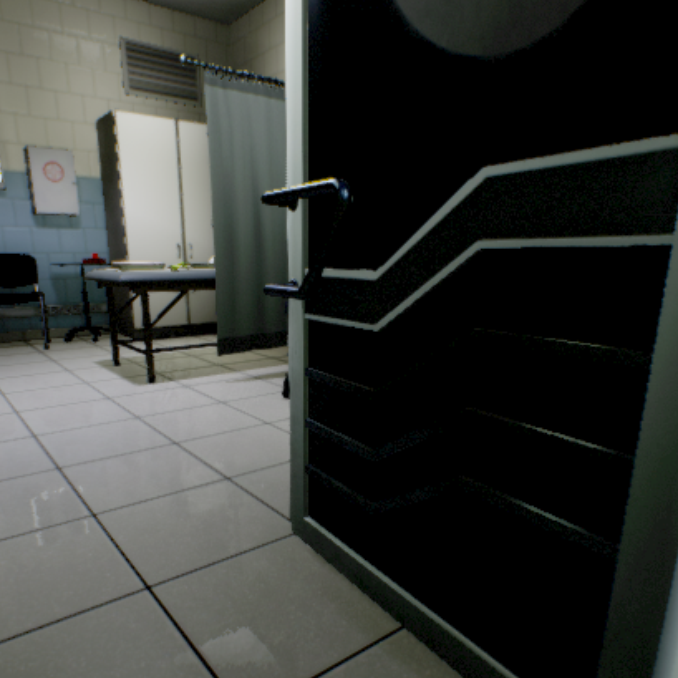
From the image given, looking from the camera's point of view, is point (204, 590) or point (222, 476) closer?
point (204, 590)

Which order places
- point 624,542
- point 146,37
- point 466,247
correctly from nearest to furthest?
1. point 624,542
2. point 466,247
3. point 146,37

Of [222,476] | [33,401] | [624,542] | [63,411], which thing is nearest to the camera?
[624,542]

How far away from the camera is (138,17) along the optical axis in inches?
225

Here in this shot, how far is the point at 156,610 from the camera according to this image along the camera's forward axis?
119cm

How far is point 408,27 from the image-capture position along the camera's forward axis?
1060 millimetres

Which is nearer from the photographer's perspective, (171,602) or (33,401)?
(171,602)

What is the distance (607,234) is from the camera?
75 centimetres

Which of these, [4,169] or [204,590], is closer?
[204,590]

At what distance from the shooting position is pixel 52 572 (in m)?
1.33

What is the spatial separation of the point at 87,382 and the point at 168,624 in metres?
2.74

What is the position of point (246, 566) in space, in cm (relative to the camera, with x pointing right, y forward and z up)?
(-26, 139, -64)

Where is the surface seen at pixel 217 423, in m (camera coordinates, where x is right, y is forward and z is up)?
(-0.63, 2.66, -0.45)

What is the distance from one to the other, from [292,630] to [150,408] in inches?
79.9

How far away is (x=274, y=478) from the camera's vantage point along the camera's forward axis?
199cm

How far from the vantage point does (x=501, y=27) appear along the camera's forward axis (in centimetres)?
90

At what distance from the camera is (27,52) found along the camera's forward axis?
16.7 feet

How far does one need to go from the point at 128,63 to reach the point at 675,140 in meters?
6.13

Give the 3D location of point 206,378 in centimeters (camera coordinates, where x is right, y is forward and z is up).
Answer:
(-94, 366, -30)

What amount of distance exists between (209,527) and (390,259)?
1029mm

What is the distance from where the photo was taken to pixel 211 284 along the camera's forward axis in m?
3.70

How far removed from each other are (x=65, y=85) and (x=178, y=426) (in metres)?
4.36

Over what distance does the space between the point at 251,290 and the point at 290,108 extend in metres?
2.35
